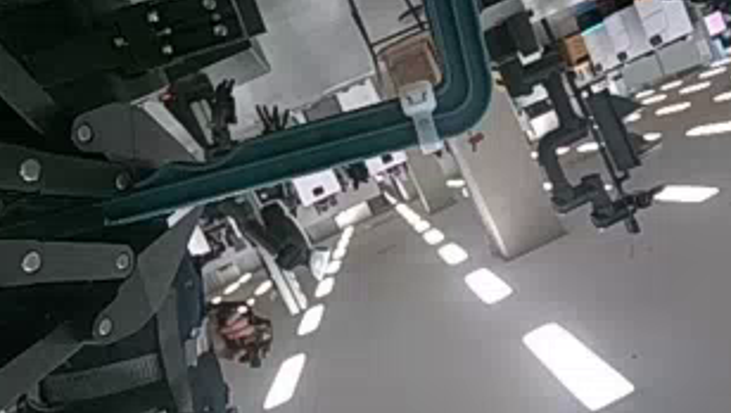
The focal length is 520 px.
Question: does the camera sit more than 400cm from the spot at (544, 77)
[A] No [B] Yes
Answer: A

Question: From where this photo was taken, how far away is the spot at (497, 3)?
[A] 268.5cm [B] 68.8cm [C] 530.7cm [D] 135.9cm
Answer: D

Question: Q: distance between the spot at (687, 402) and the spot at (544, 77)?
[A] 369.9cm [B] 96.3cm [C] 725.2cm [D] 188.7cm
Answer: D

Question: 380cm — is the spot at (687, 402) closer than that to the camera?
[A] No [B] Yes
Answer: B

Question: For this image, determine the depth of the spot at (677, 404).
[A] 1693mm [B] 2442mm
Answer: B

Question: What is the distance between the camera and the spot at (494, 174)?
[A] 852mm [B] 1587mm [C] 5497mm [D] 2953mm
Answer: C

